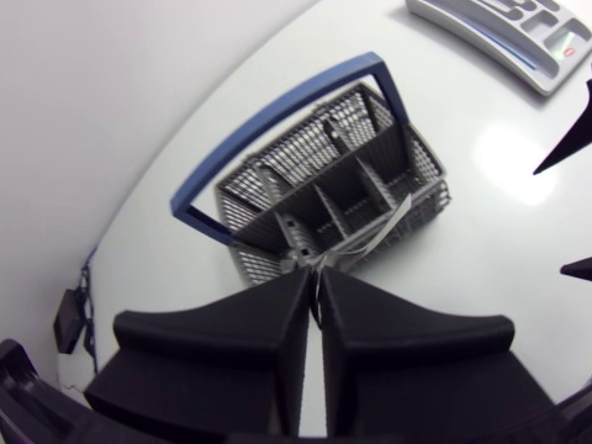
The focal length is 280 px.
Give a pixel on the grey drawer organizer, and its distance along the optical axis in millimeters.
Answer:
(512,25), 268 millimeters

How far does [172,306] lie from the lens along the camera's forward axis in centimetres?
47.0

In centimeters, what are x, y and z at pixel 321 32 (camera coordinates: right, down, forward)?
(4.9, -40.8, 50.2)

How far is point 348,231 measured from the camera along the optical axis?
0.948 ft

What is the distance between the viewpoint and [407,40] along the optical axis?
1.319 ft

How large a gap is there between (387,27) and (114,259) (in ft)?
2.72

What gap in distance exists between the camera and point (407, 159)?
0.31 m

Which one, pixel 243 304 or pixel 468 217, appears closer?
pixel 243 304

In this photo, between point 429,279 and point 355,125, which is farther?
point 355,125

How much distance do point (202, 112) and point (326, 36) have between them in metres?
0.33

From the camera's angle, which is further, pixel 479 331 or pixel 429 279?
pixel 429 279

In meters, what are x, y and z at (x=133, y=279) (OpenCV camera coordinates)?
(-0.367, 0.134, 0.547)

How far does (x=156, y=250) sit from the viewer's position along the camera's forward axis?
53.0 cm

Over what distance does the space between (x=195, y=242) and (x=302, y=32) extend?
50.4cm

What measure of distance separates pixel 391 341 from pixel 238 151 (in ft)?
0.58

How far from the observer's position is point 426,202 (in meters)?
0.25

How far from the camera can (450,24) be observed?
1.099ft

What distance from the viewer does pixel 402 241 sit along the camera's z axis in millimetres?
328
